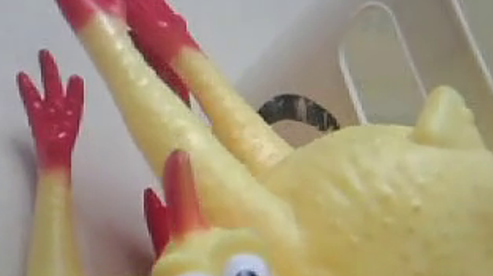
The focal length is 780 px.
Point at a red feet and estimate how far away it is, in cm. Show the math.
Position in the image: (52, 114)
Edge pixels: (50, 52), (50, 167)
Span in the image = 167 - 52 = 115 px
Actual span ~ 4.4 cm
Distance = focal length * actual span / span in the image = 780 * 4.4 / 115 = 29.8 cm
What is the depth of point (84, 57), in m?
0.336
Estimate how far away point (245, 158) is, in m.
0.247
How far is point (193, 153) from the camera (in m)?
0.200
